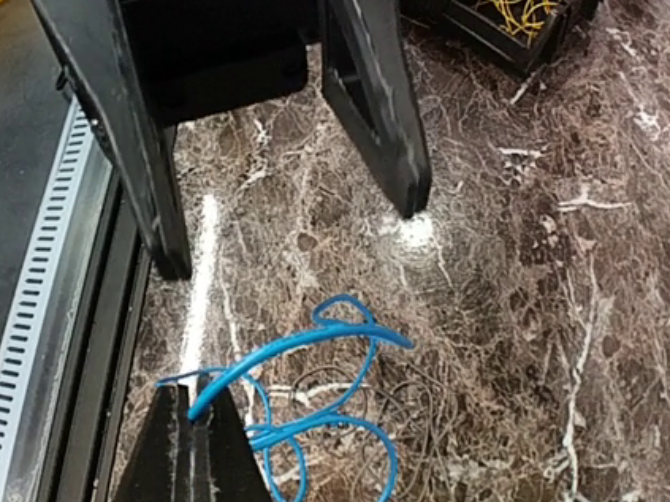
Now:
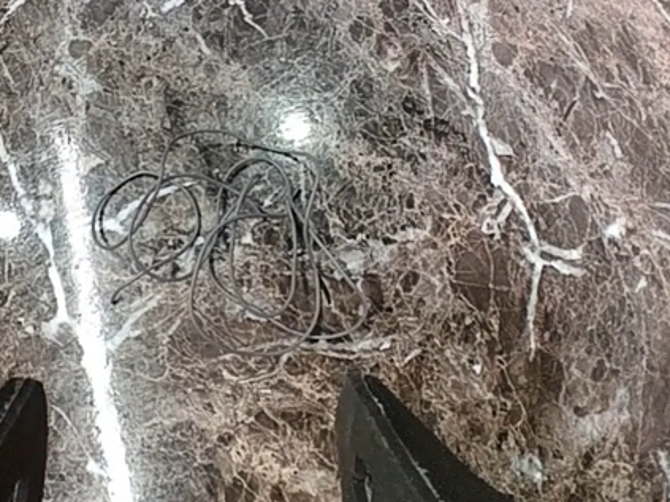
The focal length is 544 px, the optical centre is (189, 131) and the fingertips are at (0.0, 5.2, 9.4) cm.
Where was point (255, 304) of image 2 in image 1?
[383, 481]
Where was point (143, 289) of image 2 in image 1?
[311, 449]
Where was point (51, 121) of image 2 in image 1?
[272, 299]
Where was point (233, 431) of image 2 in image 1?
out of view
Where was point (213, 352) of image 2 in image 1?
out of view
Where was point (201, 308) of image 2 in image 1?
[347, 473]
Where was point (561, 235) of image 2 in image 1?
[593, 491]
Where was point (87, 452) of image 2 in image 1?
out of view
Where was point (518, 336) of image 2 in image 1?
out of view
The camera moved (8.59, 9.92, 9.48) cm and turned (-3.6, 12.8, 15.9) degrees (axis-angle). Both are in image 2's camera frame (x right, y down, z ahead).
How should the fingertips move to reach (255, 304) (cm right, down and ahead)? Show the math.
In image 1: (383, 481)
Lens distortion: too large to triangulate
Depth by eye: about 24.1 cm
Right of the camera: about 3.1 cm
Down from the camera: about 8.0 cm
Offset = (right, down, depth) - fingertips = (3.1, 8.0, 24.1) - (0.0, 5.2, 9.4) = (3.1, 2.8, 14.7) cm
Between the fingers? no
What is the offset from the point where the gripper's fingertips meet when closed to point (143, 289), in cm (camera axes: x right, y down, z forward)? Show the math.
In image 1: (311, 449)
Lens distortion: too large to triangulate
Depth by eye: about 25.7 cm
Right of the camera: about -2.2 cm
Down from the camera: about 7.7 cm
Offset = (right, down, depth) - fingertips = (-2.2, 7.7, 25.7) - (0.0, 5.2, 9.4) = (-2.2, 2.5, 16.3) cm
Between the fingers? no
